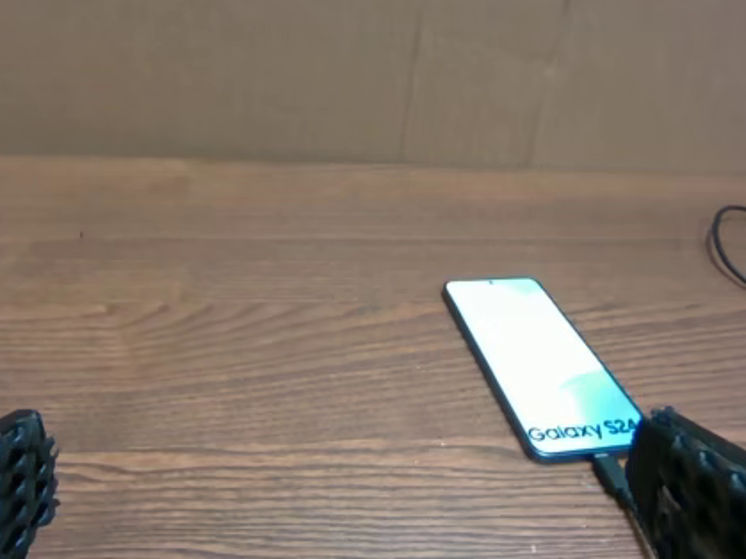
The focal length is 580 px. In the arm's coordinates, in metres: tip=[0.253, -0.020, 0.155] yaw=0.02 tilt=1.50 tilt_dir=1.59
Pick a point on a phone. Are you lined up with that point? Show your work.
Phone: pixel (572, 413)
Where the gripper would land if it went straight down: below the picture
Gap right in the picture: about 0.147 m
Gap up in the picture: about 0.163 m
Picture right, in the arm's axes = (cos(yaw), sin(yaw)) = (cos(0.02), sin(0.02)) = (1.000, 0.020)
Picture up, in the arm's axes = (-sin(yaw), cos(yaw)) = (-0.020, 1.000)
Move = gap right * picture right + gap up * picture up = 0.147 * (1.000, 0.020) + 0.163 * (-0.020, 1.000) = (0.144, 0.166) m
New position = tip + move = (0.253, -0.020) + (0.144, 0.166) = (0.397, 0.146) m
Distance to move = sqrt(0.144^2 + 0.166^2) = 0.220 m
Lined up (within 0.02 m)? 0.220 >= 0.02, so no
